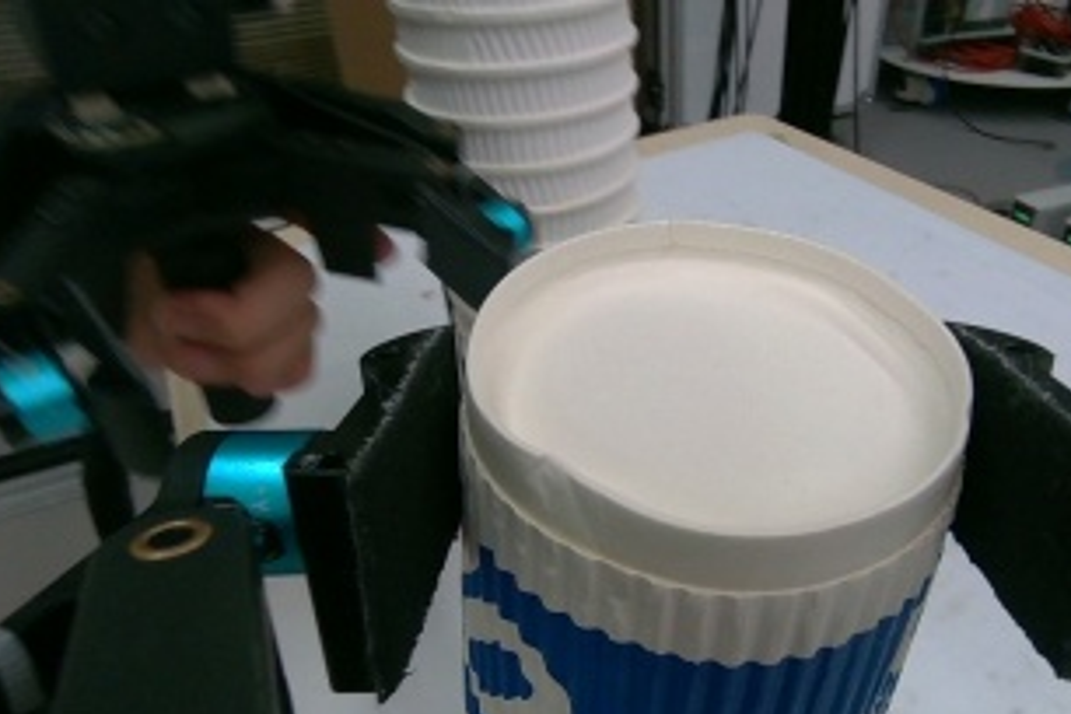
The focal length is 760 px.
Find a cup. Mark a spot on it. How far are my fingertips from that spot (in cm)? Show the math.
Where the fingertips would meet: pixel (697, 463), depth ≈ 11.2 cm
Cup: pixel (715, 407), depth ≈ 8.4 cm
Forward = object depth − fingertip depth = 8.4 − 11.2 = -2.8 cm
Right of the fingertips ≈ 0.0 cm
Down from the fingertips ≈ -0.8 cm
Straight-line distance = √(forward² + right² + down²) = √((-2.8)² + 0.0² + (-0.8)²) = 2.9 cm
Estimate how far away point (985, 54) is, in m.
2.72
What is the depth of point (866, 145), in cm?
254.6
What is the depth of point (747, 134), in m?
0.71
